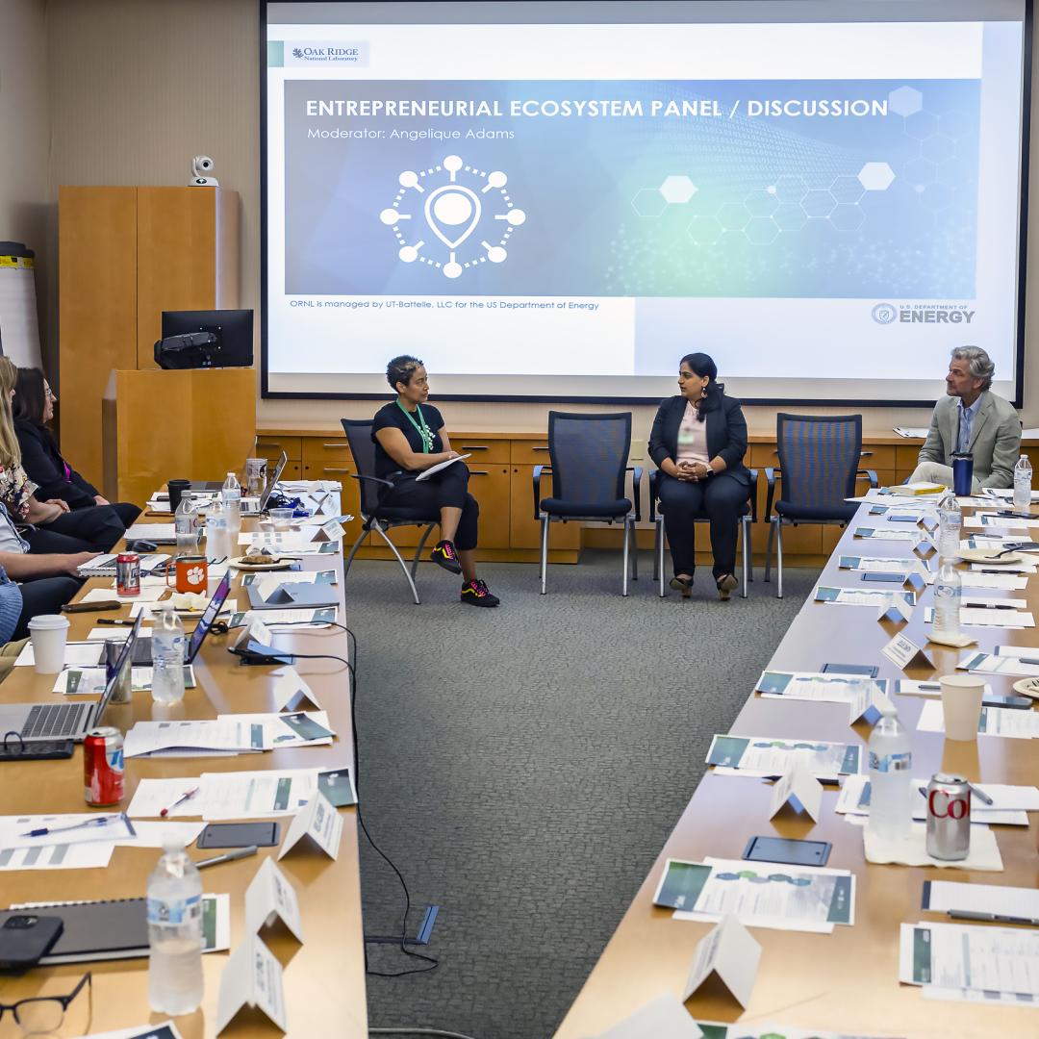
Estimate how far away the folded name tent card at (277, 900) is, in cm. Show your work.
Opposite edges: (269, 857), (302, 943)
True size across the view ≈ 11.6 cm
Size in pixels = √((302 − 269)² + (943 − 857)²) = 92 px
Focal length ≈ 1370 px
Depth = focal length × true size ÷ size in pixels = 1370 × 11.6 ÷ 92 = 172.7 cm
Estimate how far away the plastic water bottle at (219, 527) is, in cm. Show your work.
Opposite edges: (217, 498), (217, 563)
True size across the view ≈ 21.5 cm
Size in pixels = 563 − 498 = 65 px
Depth = focal length × true size ÷ size in pixels = 1370 × 21.5 ÷ 65 = 453.2 cm
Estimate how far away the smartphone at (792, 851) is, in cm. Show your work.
Opposite edges: (745, 848), (829, 855)
True size across the view ≈ 12.2 cm
Size in pixels = √((829 − 745)² + (855 − 848)²) = 84 px
Depth = focal length × true size ÷ size in pixels = 1370 × 12.2 ÷ 84 = 199.0 cm
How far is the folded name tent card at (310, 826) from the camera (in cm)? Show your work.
Opposite edges: (318, 791), (318, 855)
True size across the view ≈ 9.2 cm
Size in pixels = 855 − 791 = 64 px
Depth = focal length × true size ÷ size in pixels = 1370 × 9.2 ÷ 64 = 196.9 cm
